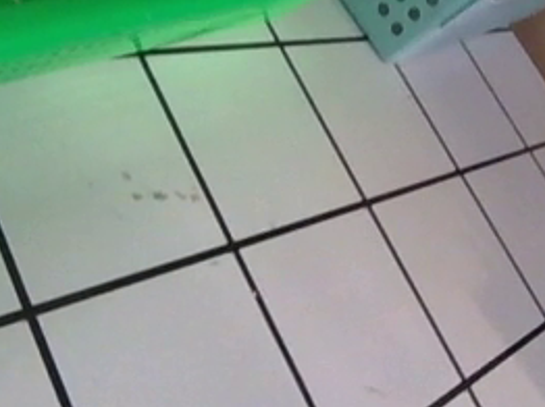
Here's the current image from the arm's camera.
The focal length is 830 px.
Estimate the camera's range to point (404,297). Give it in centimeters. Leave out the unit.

41.3

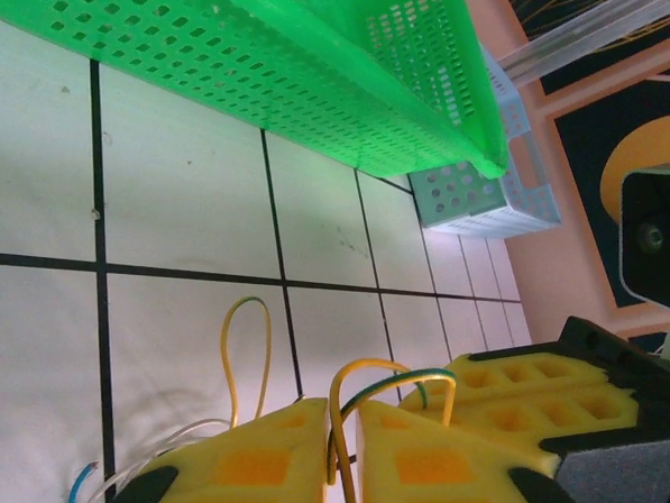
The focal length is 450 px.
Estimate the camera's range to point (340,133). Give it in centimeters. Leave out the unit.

26.2

